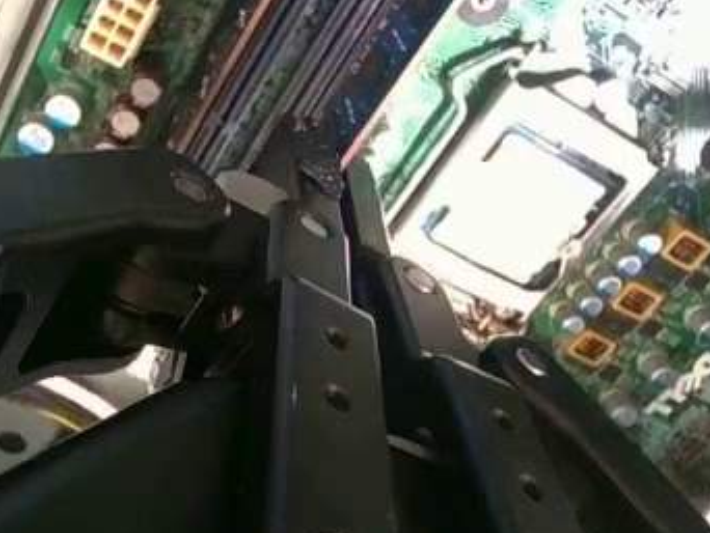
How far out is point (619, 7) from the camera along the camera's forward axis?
18.5 cm

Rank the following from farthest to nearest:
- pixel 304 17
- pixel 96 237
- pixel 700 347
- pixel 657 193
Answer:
pixel 700 347 > pixel 657 193 > pixel 304 17 > pixel 96 237

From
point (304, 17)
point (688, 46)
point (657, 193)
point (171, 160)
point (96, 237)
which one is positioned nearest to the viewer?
point (96, 237)

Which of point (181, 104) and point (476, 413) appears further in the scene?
point (181, 104)

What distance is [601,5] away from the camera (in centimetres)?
18.4

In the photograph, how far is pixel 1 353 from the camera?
3.51 inches

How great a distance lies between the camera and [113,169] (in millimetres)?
102

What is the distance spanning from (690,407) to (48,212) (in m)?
0.220

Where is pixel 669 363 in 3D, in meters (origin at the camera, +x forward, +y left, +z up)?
(0.245, -0.090, -0.028)

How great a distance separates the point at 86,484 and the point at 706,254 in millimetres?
185

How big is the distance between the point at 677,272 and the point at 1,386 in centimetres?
18.4

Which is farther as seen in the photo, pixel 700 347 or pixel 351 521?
pixel 700 347

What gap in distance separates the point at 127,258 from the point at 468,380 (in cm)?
4.4

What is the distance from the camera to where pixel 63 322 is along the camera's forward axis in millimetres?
99

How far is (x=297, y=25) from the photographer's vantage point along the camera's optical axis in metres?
0.172

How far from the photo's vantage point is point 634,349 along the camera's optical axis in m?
0.241

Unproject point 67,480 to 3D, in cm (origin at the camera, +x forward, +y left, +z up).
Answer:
(6.8, 2.4, -1.8)

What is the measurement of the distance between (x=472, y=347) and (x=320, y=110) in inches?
3.04

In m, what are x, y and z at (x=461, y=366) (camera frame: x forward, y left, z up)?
(0.104, -0.013, -0.012)

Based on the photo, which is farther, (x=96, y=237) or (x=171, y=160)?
(x=171, y=160)

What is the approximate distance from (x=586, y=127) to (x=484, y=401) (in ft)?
0.381

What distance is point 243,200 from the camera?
12.5cm

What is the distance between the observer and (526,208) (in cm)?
20.6
